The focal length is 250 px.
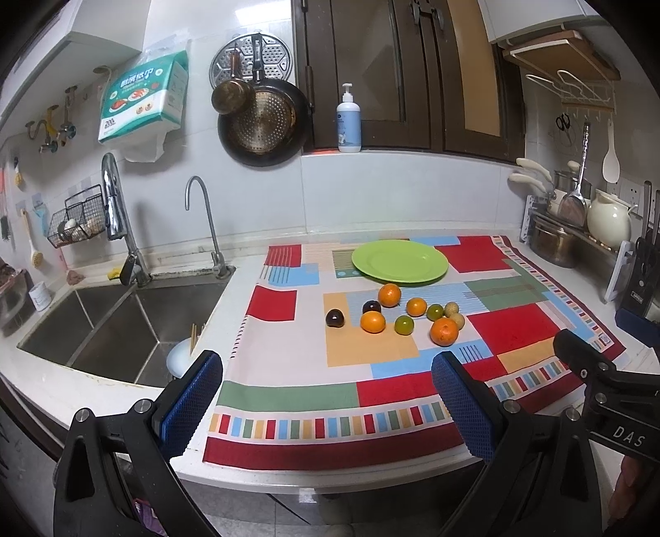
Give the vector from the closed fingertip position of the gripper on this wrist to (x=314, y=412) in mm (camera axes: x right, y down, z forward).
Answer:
(-14, 113, 127)

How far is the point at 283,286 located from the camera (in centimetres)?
50.7

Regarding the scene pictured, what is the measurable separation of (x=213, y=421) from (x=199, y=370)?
211 millimetres

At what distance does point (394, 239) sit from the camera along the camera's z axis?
66.3cm

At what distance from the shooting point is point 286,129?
49.2cm

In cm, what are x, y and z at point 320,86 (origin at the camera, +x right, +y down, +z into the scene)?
(-1.8, -51.2, 52.6)

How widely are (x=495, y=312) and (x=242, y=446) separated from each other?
1.452ft

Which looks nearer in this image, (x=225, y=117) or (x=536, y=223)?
(x=225, y=117)

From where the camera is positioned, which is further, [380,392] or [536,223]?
[536,223]

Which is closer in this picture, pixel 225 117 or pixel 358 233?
pixel 225 117

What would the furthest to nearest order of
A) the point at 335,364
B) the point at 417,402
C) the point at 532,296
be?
the point at 532,296 > the point at 335,364 > the point at 417,402

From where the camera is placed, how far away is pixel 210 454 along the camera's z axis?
0.201 m

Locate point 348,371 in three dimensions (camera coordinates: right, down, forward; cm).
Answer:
(2.7, 11.6, 30.8)

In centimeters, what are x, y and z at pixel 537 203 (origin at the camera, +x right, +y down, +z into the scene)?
(68.9, -25.3, 58.6)

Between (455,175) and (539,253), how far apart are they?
1.193 ft

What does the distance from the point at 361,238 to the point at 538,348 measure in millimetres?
497

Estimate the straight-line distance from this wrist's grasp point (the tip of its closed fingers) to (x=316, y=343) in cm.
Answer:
23.5

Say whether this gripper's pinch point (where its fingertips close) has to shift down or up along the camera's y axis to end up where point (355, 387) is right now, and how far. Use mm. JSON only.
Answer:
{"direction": "down", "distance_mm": 94}

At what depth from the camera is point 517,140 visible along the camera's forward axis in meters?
0.583

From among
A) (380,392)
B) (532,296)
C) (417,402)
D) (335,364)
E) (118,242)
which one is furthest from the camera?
(118,242)

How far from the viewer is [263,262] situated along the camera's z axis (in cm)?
62.3

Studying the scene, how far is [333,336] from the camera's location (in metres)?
0.370

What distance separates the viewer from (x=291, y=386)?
11.43 inches

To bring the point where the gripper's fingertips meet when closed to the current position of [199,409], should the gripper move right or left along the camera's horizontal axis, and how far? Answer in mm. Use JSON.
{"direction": "left", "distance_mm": 49}

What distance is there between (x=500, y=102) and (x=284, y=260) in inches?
34.40

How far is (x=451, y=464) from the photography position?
7.11 inches

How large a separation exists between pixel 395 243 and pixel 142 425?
63.6 centimetres
